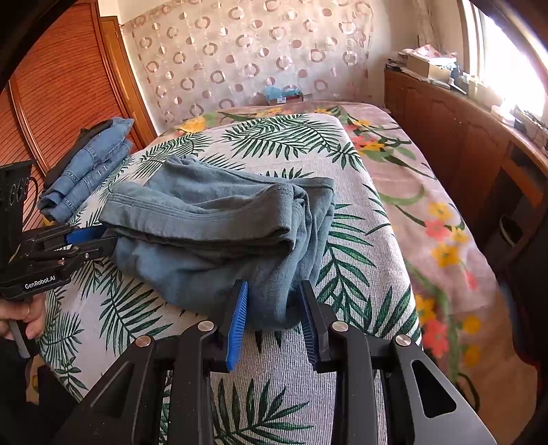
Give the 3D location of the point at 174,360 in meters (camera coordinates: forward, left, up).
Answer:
(0.064, 0.037, -0.047)

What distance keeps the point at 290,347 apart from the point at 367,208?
127 mm

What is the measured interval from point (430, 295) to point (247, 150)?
1.450 ft

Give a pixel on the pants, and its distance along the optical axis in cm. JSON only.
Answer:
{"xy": [212, 219], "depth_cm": 14.5}

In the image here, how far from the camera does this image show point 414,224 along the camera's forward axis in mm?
462

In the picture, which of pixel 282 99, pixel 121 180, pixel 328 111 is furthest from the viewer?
pixel 282 99

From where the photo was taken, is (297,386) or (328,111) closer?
(297,386)

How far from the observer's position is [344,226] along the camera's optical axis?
6.38 inches

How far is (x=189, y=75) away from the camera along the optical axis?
4.831 ft

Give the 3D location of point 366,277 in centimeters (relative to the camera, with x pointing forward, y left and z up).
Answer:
(13.0, -6.3, -2.7)

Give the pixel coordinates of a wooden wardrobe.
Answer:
(58,86)

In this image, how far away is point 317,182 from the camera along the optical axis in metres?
0.172

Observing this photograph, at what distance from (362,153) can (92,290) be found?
834 millimetres

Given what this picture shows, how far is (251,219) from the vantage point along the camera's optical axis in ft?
0.430

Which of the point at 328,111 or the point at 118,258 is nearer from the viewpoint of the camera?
the point at 118,258

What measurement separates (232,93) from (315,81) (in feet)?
2.545

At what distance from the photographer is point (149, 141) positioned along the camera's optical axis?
6.023 ft

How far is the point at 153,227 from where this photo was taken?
0.148m

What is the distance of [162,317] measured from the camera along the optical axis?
133 mm

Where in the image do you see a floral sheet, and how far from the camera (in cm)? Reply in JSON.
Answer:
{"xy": [438, 219], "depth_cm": 45.4}
